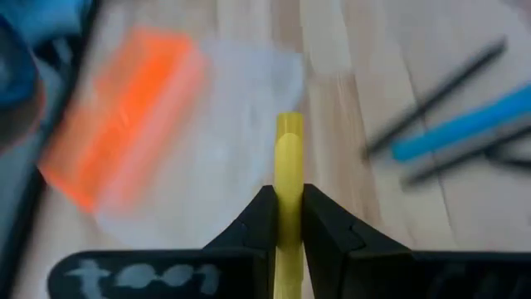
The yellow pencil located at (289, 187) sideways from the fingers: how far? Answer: left: 0.1 in
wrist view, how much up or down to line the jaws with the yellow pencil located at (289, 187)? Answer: up: 0.5 in
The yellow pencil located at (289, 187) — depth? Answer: around 3.7 in
